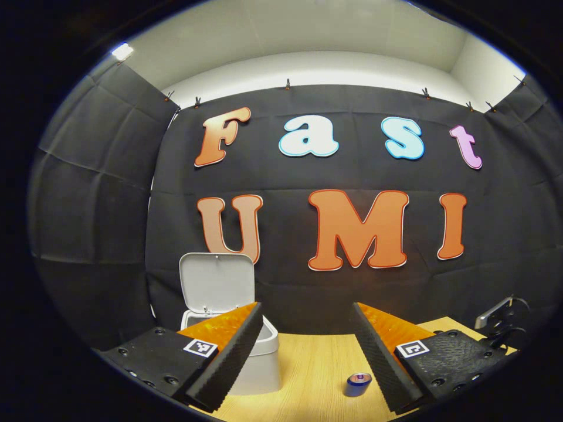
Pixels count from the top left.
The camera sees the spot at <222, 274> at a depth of 18.4 inches.
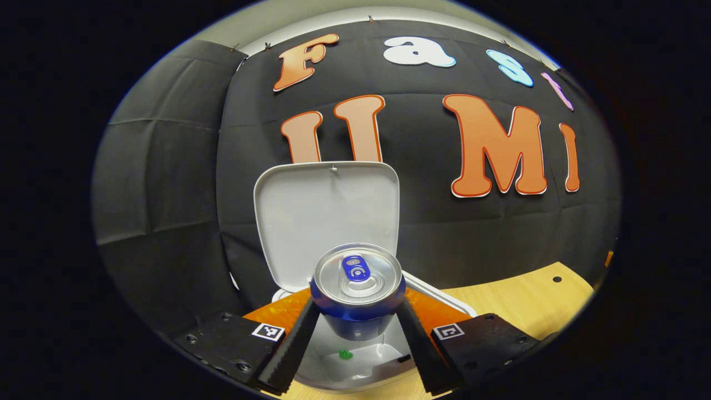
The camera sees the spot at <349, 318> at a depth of 3.3 inches.
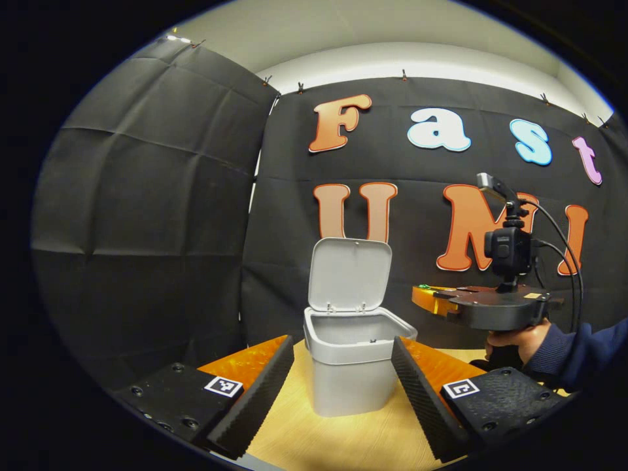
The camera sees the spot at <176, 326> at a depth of 22.1 inches.
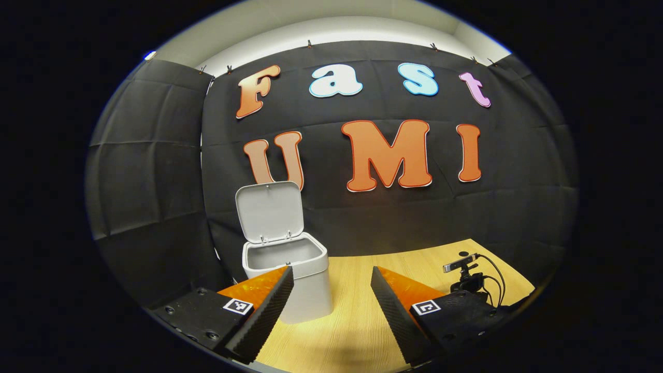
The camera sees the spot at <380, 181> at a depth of 25.9 inches.
